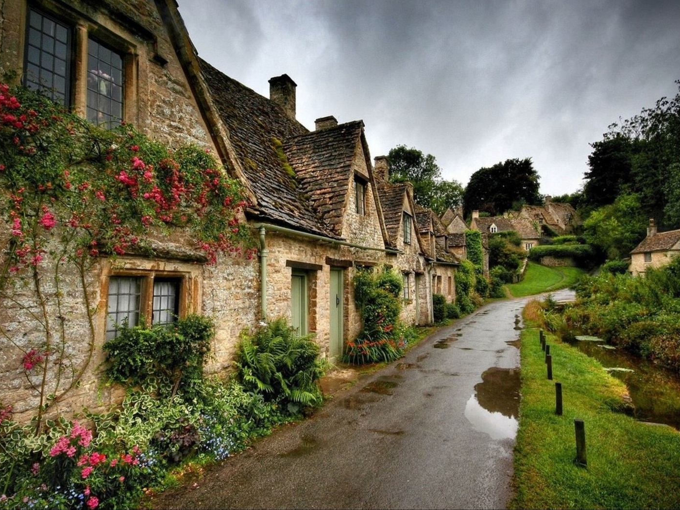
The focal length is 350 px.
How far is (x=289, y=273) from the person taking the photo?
8.38m

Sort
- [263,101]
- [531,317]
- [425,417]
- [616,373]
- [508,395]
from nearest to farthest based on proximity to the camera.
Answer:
[425,417] < [508,395] < [616,373] < [263,101] < [531,317]

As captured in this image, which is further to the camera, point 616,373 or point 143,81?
point 616,373

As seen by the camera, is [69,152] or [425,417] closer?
[69,152]

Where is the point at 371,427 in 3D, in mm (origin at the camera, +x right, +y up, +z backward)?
(554, -3064, -6278)

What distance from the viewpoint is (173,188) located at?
540cm

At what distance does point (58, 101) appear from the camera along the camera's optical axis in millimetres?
4458

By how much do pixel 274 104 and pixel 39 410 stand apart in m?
13.5

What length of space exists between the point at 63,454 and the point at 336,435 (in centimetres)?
378

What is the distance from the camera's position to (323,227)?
9777 mm

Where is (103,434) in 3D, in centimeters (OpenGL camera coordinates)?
(-297, -225, -427)

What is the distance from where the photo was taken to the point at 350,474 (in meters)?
4.73

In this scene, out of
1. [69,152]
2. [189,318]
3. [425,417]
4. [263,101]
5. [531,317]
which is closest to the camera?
[69,152]

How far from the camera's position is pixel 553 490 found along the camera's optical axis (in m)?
4.41

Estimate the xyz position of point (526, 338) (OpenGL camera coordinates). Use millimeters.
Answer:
(7739, -3463, -14964)

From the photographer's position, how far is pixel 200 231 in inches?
236

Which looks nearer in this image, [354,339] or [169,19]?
[169,19]

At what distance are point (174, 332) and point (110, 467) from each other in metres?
1.78

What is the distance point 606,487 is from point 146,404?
6.09 metres

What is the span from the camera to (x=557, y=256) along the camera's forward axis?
51176mm

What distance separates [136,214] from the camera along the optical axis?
4.92m

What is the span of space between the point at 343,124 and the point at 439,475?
10.7 metres

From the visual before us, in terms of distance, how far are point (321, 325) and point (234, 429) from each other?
4.42 metres
